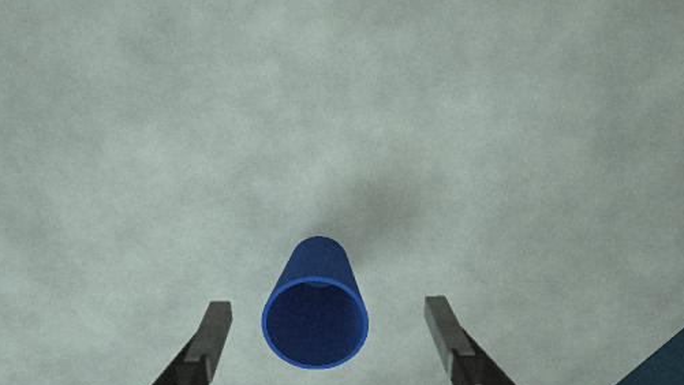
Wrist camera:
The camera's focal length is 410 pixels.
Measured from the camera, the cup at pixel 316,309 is 31.8 cm away.
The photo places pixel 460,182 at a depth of 32.4 cm.
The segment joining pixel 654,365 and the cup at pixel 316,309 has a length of 54.9 cm.
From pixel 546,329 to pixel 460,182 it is 15.7 cm.
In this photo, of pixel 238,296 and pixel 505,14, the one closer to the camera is pixel 505,14.
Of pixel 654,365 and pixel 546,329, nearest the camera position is pixel 546,329.
